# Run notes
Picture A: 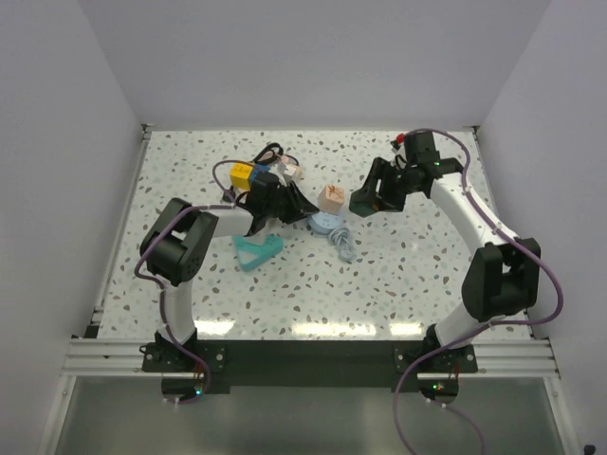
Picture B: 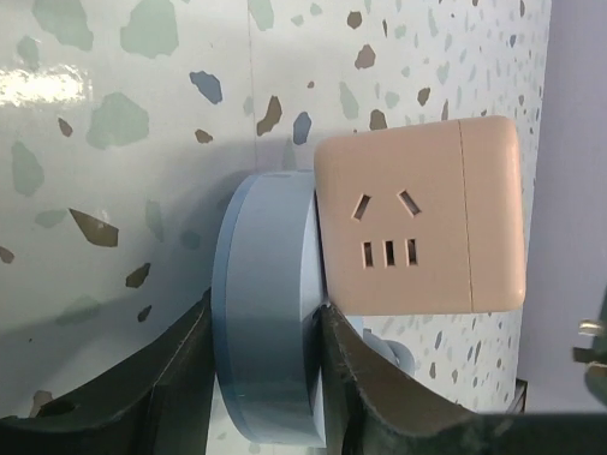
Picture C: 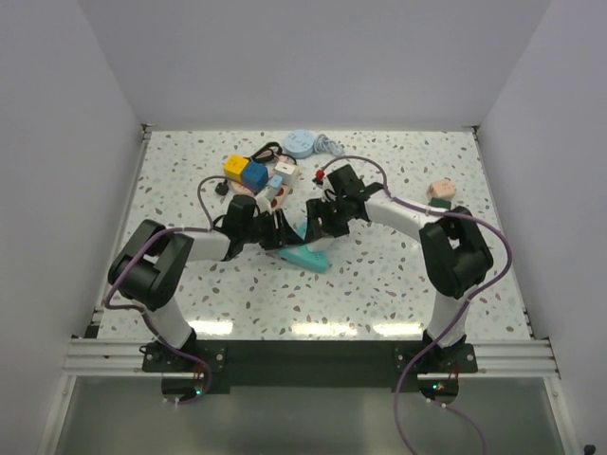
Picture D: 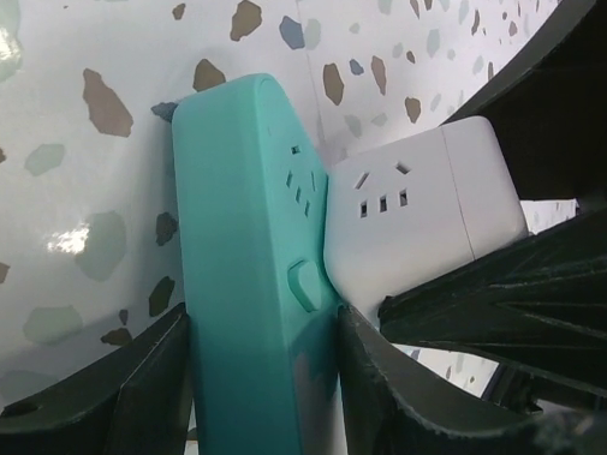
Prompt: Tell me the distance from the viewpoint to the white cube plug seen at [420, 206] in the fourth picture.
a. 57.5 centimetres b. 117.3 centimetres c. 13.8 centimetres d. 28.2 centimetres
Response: c. 13.8 centimetres

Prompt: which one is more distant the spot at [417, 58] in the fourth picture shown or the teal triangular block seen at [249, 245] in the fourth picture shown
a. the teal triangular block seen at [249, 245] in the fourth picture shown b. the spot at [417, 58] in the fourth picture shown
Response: b. the spot at [417, 58] in the fourth picture shown

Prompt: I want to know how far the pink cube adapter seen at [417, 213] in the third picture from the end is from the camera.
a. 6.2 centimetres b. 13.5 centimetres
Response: b. 13.5 centimetres

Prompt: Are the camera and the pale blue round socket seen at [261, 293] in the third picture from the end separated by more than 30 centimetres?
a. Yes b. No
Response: b. No

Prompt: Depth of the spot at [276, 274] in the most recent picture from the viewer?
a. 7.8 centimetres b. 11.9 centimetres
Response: b. 11.9 centimetres

